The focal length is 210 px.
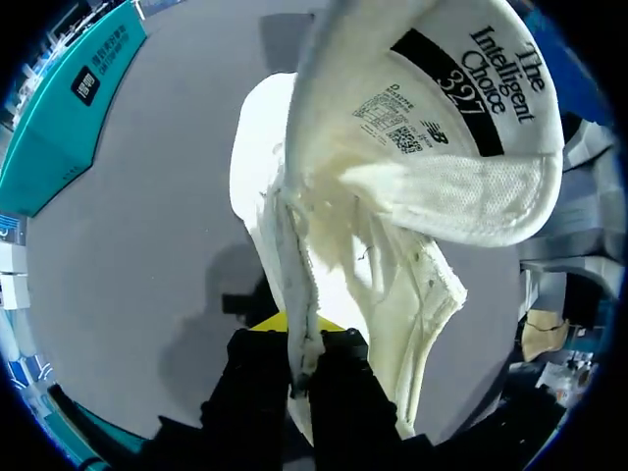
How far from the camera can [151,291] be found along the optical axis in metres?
0.15

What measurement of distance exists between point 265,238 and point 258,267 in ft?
0.08

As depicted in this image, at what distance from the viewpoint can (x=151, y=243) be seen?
0.512 ft

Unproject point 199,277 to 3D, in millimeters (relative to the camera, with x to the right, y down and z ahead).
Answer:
(-92, 36, 159)

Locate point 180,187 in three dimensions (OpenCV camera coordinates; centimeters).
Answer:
(-11.9, -4.4, 16.4)

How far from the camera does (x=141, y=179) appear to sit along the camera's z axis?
0.16m

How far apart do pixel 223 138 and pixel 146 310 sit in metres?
0.18

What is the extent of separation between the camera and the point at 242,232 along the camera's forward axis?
0.548ft

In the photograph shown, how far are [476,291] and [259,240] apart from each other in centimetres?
25.4

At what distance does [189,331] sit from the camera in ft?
0.50

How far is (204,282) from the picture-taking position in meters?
0.16

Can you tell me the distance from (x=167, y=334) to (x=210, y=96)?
0.832ft

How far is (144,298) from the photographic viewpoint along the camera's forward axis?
14.9 cm

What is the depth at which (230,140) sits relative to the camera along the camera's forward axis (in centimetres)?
17.4

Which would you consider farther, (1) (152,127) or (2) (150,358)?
(1) (152,127)

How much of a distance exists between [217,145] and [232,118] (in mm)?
35

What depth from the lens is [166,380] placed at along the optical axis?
0.14m

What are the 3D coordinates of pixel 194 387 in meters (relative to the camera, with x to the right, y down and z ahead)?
(-0.113, 0.153, 0.144)

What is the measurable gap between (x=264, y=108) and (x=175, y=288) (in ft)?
0.64
